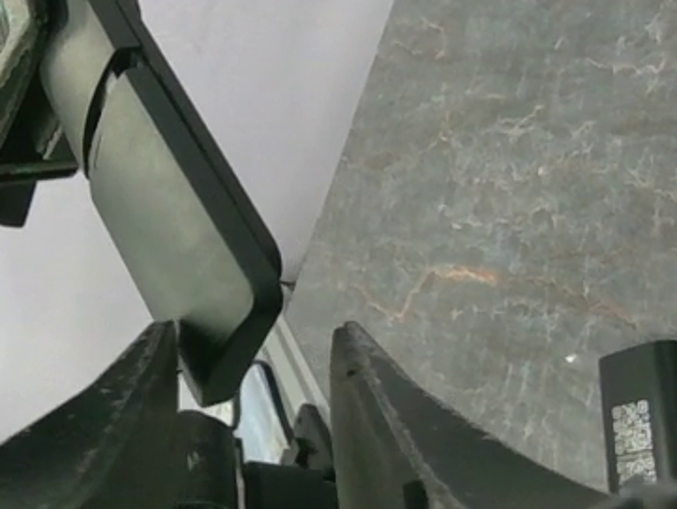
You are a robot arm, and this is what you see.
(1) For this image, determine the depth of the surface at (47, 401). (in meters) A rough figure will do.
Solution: Its depth is about 0.81 m.
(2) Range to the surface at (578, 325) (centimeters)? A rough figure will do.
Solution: Somewhere near 39 cm.
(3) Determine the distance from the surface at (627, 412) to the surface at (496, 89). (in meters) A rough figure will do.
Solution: Roughly 0.24 m in a straight line.
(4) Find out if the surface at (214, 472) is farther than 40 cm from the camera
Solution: yes
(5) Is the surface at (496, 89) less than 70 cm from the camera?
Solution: yes
